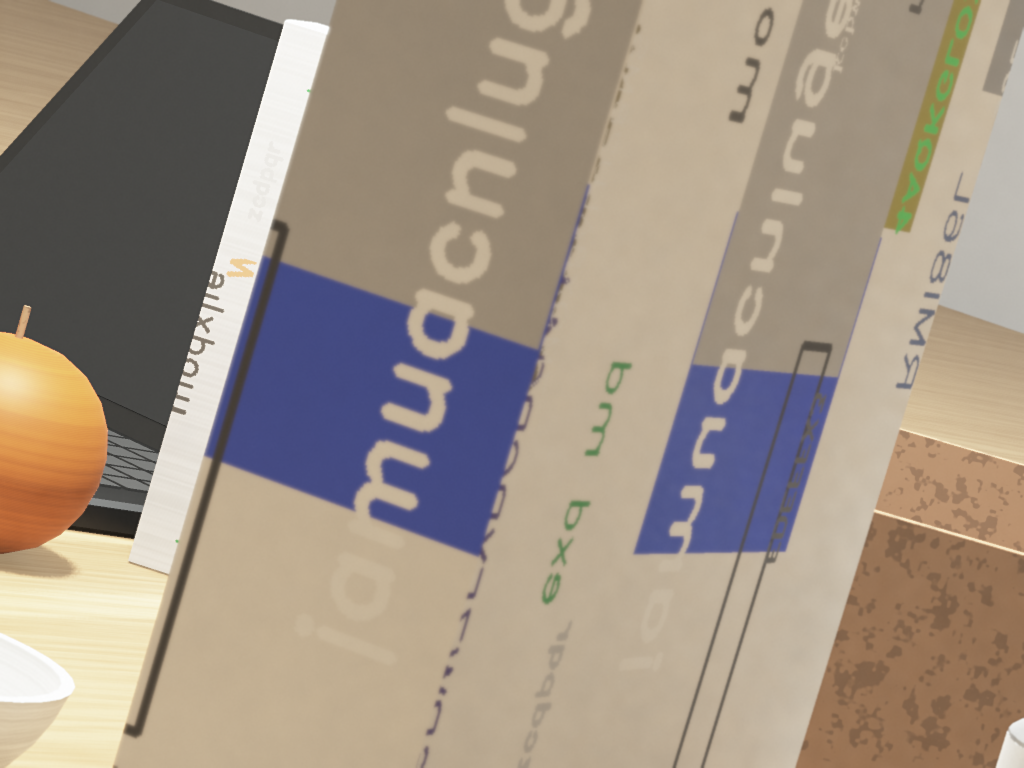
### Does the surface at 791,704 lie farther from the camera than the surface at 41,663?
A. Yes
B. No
B. No

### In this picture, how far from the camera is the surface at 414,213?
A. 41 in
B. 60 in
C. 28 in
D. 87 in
C. 28 in

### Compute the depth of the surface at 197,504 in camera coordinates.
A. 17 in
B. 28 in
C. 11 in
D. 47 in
B. 28 in

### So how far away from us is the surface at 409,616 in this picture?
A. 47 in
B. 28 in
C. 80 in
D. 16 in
B. 28 in

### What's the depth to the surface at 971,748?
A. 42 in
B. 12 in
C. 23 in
A. 42 in

